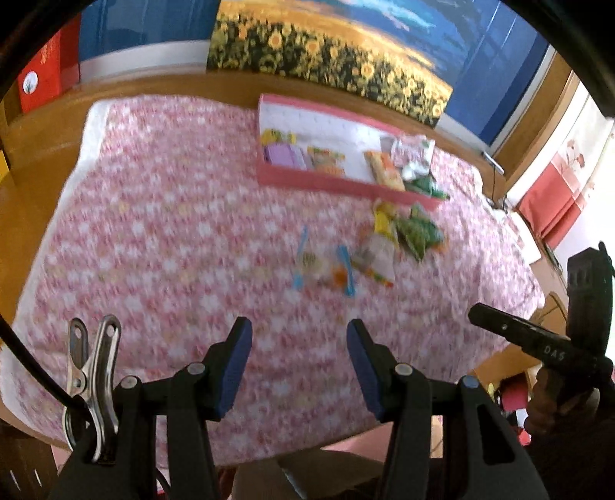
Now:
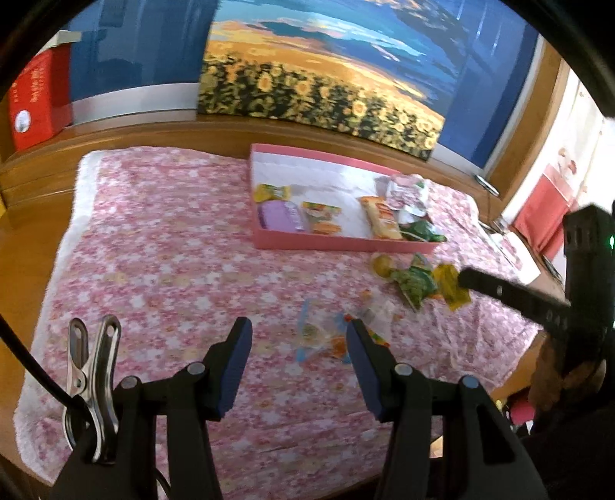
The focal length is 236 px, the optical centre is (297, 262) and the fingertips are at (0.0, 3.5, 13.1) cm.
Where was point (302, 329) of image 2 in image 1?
[303, 258]
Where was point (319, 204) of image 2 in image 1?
[324, 150]
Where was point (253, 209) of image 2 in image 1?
[259, 150]
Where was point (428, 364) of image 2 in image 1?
[429, 311]
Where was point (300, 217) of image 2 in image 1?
[305, 159]
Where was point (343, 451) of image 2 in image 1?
[341, 387]
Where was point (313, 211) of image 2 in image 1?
[318, 155]
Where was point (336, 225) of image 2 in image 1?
[340, 169]
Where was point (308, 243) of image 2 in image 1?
[312, 181]
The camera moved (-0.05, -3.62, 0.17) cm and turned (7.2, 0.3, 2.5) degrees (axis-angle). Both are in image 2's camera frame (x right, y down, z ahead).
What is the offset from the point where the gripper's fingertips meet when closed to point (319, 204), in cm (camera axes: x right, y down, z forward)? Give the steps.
Same point in image 1: (324, 150)
Lens distortion: too large to triangulate
Depth ~ 29.0 cm
Right of the camera ~ 2.7 cm
Down from the camera ~ -7.3 cm
Offset = (right, down, depth) - fingertips = (2.7, -7.3, 29.0) - (0.0, 3.5, 13.1) = (2.7, -10.8, 15.9) cm
Would closing now pinch that exact spot? no
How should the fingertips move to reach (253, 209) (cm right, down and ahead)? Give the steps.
Same point in image 1: (259, 150)
Lens distortion: too large to triangulate
Depth ~ 24.6 cm
Right of the camera ~ -4.7 cm
Down from the camera ~ -5.7 cm
Offset = (right, down, depth) - fingertips = (-4.7, -5.7, 24.6) - (0.0, 3.5, 13.1) = (-4.7, -9.2, 11.5) cm
Would closing now pinch that exact spot? no
